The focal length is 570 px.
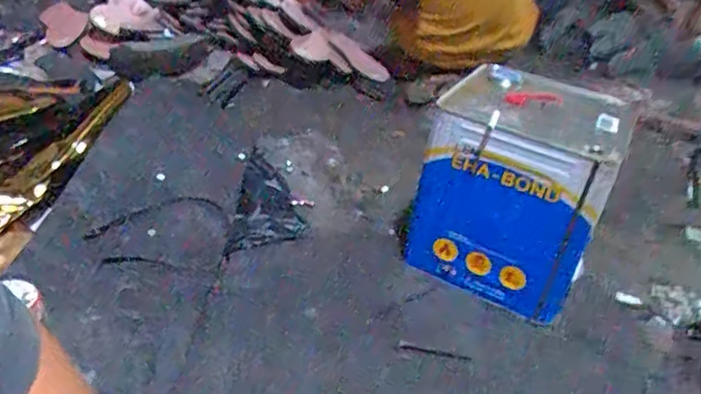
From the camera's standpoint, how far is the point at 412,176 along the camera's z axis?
2.730 ft

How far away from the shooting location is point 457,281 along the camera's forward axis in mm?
822

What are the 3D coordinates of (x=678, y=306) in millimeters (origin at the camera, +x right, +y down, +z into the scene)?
(480, 160, 834)

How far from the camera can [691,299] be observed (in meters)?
0.862

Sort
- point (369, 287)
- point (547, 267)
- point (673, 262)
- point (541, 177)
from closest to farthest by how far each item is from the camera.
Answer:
point (541, 177) → point (547, 267) → point (369, 287) → point (673, 262)

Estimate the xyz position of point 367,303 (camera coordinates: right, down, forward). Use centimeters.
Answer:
(2.5, 16.2, 86.8)

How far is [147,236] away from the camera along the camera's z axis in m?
0.794

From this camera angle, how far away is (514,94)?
2.681 ft

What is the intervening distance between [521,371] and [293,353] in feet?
1.131

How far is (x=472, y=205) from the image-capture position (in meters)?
0.780

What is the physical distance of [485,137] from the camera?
0.734 metres

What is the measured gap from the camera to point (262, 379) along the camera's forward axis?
0.894 meters

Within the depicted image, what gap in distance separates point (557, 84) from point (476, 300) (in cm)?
32.0

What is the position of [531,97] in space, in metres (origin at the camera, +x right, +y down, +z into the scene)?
(0.250, -0.138, 0.786)

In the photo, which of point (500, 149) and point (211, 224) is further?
point (211, 224)

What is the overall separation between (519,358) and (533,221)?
22.7 centimetres

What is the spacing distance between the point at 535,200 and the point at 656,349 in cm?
30.5

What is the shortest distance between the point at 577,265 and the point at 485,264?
0.392 feet

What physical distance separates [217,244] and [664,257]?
2.672ft

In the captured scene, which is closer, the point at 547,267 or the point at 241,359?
the point at 547,267

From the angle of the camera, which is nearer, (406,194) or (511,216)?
(511,216)

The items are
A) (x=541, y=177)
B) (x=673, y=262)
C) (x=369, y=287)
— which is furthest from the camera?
(x=673, y=262)

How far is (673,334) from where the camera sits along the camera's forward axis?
80.7 centimetres
